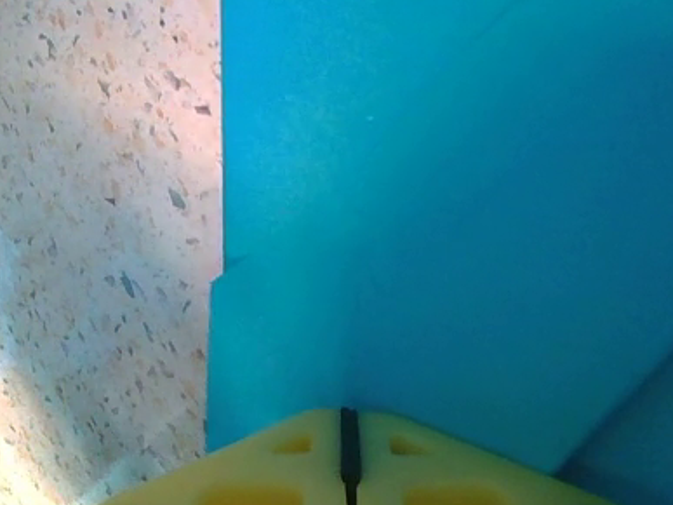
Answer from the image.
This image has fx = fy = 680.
Gripper needs to face the teal paper sheet at (543, 82). What's the shift across and up/down?
A) 1.7cm to the right, 5.3cm up B) 1.7cm to the right, 5.3cm down
A
Camera distance of the teal paper sheet at (543, 82)?
A) 6.3cm B) 2.5cm C) 4.0cm
A
